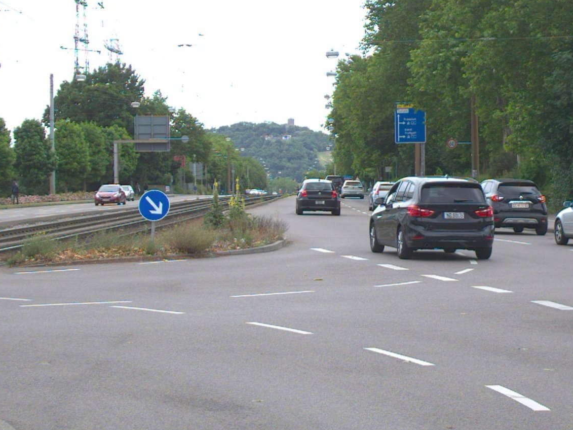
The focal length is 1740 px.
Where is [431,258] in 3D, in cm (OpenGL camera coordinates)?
(275, -82, -3271)

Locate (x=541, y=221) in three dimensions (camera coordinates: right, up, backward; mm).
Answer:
(7065, -189, -47818)

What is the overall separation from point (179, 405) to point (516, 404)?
2.37m

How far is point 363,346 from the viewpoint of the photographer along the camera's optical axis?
16.5m

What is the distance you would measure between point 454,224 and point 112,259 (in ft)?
20.6

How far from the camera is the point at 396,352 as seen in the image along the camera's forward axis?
15968mm

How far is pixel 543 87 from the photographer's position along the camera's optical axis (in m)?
69.8

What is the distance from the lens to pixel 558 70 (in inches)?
2756

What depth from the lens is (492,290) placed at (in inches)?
959

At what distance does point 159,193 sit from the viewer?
3327 cm

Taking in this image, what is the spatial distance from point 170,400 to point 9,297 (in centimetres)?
1042

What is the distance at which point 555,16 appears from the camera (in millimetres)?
66249

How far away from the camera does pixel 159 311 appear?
20413 mm

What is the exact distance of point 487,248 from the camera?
3267 centimetres

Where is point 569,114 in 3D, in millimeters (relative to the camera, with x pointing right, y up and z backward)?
(11255, 3974, -68796)

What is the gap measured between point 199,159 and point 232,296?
34.3ft
